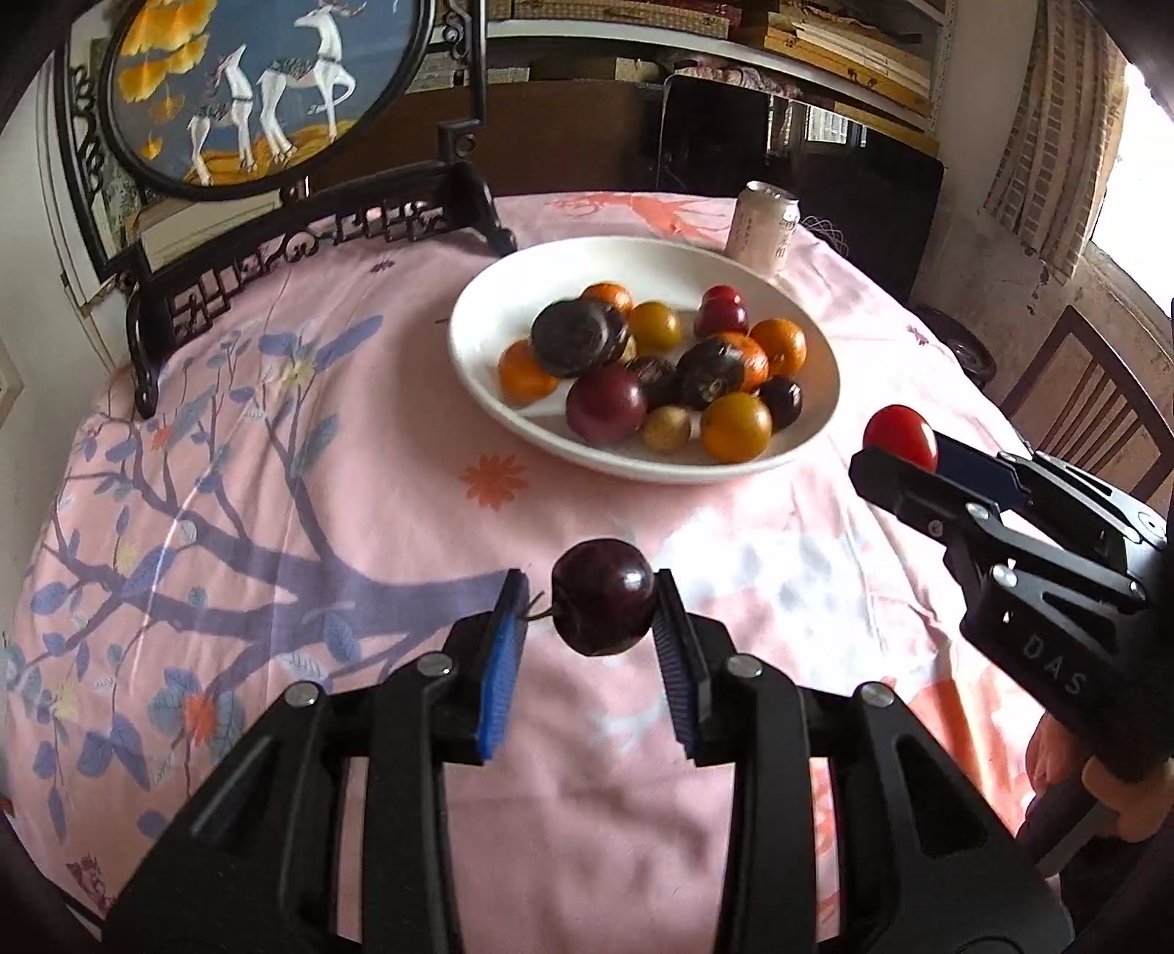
### If the tomato at (900, 435) were knocked directly away from the dark purple plum, would it slide toward the right or left edge of the picture?
Right.

### Say someone nudges the tomato at (900, 435) straight toward the middle of the picture. Would it slide left or right?
Left.

### Scanning this photo from bottom to top, which of the dark purple plum or the tomato at (900, 435) do you reach last?
The tomato.

